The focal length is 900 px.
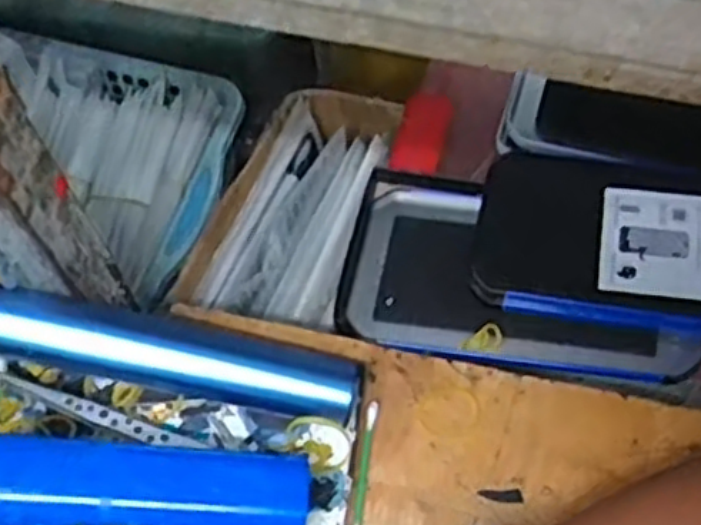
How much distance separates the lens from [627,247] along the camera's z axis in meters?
0.444

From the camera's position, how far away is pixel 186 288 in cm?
55.8

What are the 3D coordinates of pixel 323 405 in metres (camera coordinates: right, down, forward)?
(-0.011, 0.063, 0.390)

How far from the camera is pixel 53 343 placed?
0.381 meters

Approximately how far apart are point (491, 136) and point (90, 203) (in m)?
0.268

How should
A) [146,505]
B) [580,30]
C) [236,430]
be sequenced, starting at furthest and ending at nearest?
[236,430]
[146,505]
[580,30]

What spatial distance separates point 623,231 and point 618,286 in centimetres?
3.3

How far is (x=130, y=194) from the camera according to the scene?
62.4 cm

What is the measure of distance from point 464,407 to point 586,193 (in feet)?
0.448

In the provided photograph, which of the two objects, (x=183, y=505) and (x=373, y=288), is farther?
(x=373, y=288)

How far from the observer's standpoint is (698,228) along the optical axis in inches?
17.49

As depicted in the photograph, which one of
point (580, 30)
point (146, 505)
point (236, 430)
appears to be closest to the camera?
point (580, 30)

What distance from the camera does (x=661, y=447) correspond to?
1.284 ft

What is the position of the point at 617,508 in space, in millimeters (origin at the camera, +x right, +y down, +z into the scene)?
(102, 93, 325)

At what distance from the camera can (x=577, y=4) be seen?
0.234 meters

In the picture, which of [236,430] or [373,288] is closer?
[236,430]

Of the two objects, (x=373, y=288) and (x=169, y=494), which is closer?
(x=169, y=494)

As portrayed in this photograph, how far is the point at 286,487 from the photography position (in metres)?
0.366

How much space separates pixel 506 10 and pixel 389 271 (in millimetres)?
229

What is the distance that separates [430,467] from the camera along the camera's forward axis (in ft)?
1.305

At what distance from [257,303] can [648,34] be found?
354mm

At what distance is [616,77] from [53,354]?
0.250 m

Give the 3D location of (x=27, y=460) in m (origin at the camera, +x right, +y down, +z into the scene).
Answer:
(-0.119, 0.075, 0.350)
